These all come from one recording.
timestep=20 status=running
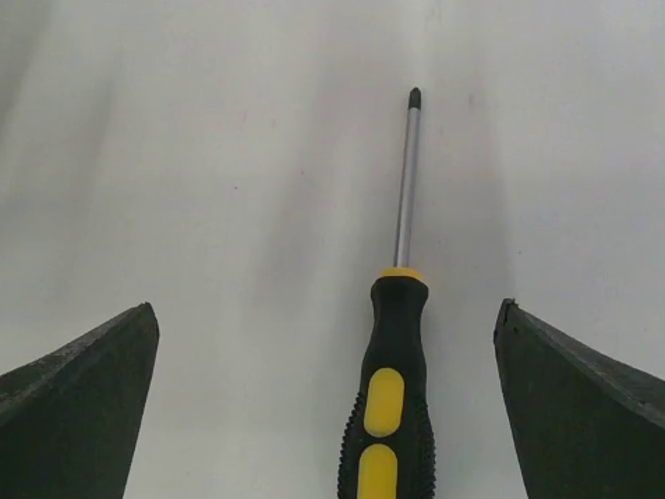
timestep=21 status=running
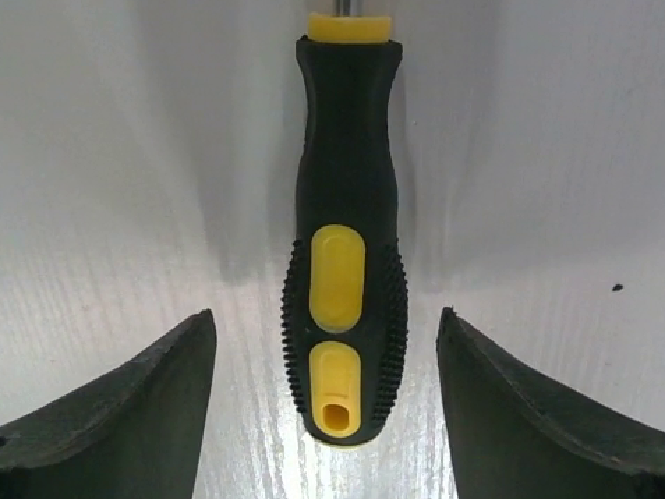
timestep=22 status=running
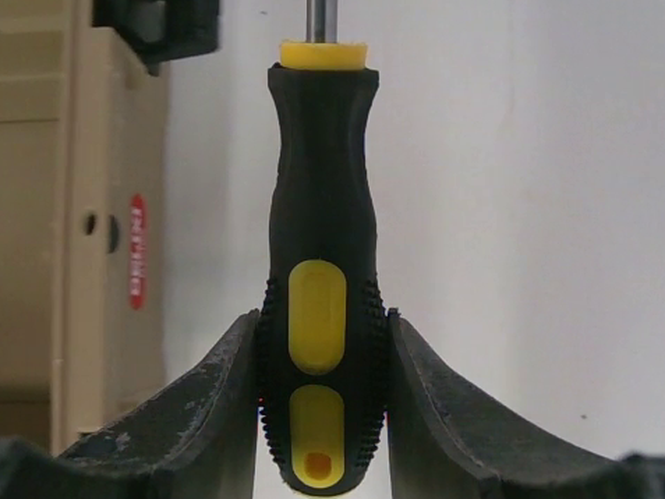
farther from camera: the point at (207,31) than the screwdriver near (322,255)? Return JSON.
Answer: {"answer": true}
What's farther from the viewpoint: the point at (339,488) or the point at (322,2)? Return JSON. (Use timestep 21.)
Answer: {"answer": "point at (339,488)"}
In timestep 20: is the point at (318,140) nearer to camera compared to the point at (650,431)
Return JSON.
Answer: {"answer": false}
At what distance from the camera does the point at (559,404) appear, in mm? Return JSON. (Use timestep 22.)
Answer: {"answer_mm": 434}
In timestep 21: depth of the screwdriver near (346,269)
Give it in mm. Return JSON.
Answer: {"answer_mm": 129}
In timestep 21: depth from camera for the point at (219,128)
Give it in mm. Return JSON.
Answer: {"answer_mm": 141}
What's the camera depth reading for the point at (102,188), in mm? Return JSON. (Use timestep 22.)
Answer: {"answer_mm": 303}
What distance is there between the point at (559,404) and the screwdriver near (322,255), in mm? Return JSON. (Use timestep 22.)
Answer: {"answer_mm": 372}
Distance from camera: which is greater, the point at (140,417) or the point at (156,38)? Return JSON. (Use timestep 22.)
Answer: {"answer": "point at (156,38)"}
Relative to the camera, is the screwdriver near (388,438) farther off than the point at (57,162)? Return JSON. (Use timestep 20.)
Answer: {"answer": false}
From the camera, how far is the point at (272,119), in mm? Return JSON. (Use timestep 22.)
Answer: {"answer_mm": 473}
